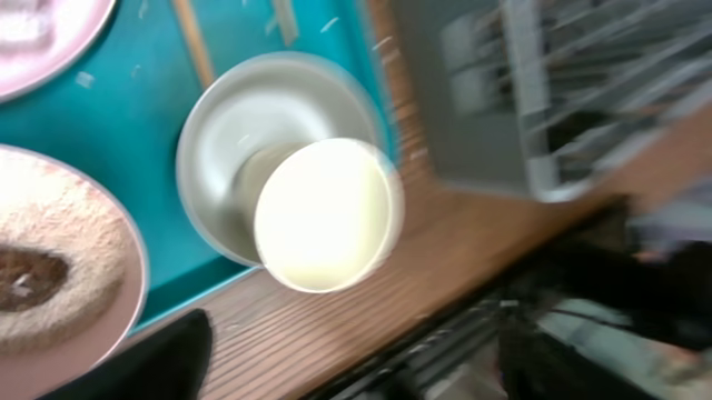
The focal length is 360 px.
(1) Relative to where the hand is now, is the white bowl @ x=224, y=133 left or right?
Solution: Hmm, left.
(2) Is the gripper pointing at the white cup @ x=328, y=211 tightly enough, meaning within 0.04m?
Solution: Yep.
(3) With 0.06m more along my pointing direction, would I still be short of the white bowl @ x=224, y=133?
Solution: Yep.
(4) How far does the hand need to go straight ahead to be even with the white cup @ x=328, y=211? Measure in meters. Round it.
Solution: Approximately 0.09m.
